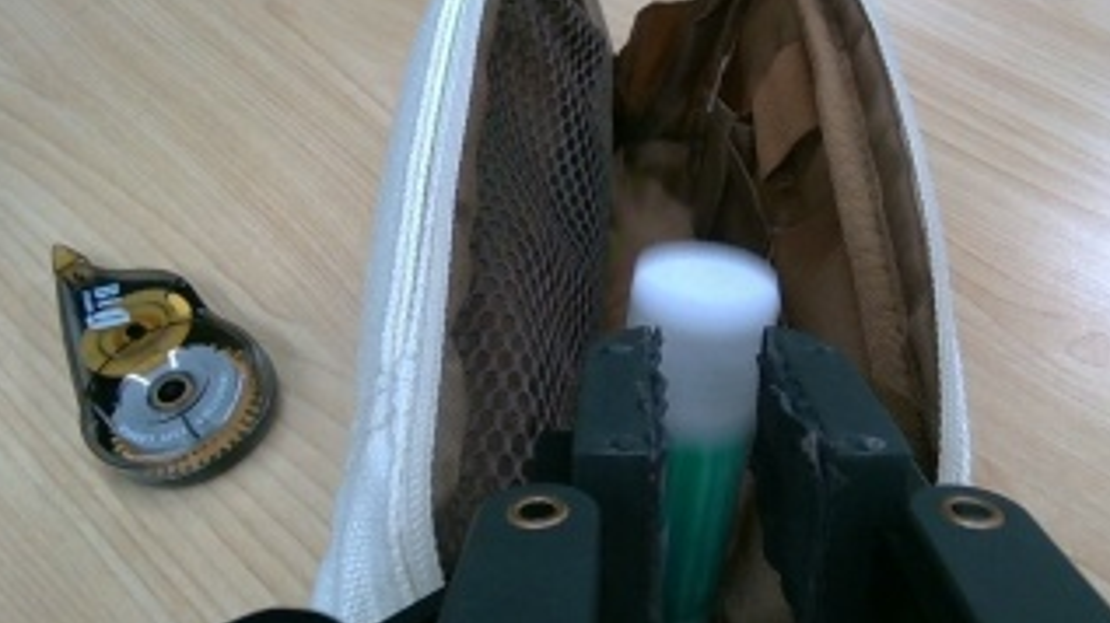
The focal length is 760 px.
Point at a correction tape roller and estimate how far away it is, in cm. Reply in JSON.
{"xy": [169, 372], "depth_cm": 21.2}
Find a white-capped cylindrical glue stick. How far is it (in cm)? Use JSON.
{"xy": [716, 327], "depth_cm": 10.1}
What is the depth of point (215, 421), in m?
0.205
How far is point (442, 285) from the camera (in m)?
0.100
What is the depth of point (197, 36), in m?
0.314
